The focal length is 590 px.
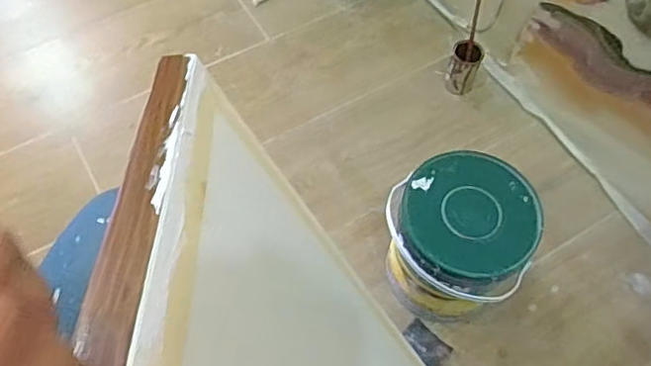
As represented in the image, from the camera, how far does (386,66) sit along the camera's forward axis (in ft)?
3.552

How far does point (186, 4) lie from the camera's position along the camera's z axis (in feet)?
3.796

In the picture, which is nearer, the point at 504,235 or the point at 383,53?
the point at 504,235

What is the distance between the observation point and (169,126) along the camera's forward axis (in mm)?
304

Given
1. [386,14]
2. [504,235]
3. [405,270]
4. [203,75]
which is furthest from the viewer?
[386,14]

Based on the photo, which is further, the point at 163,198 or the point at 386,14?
the point at 386,14

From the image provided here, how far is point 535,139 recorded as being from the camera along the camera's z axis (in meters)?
0.995

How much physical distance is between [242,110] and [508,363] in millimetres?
586

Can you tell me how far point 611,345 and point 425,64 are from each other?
0.563m

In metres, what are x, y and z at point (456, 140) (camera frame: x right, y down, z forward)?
(0.225, -0.072, 1.006)

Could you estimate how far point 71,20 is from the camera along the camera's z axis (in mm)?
1133

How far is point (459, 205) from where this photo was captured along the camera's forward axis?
72.8 centimetres

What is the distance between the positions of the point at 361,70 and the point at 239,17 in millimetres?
268

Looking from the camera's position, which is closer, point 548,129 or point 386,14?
point 548,129

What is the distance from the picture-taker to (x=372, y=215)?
0.934 m

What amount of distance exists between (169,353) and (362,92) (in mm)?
881

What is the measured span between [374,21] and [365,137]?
0.871 feet

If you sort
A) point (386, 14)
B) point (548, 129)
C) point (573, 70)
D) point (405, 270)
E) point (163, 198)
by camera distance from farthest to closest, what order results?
point (386, 14) → point (548, 129) → point (573, 70) → point (405, 270) → point (163, 198)

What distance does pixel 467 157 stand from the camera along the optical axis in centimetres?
74.7

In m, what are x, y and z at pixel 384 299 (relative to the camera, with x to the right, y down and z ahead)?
(0.087, 0.171, 0.862)

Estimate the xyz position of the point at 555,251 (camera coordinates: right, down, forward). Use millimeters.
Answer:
(355, 106, 904)

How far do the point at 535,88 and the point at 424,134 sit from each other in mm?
200

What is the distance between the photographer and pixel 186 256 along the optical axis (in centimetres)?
25.2
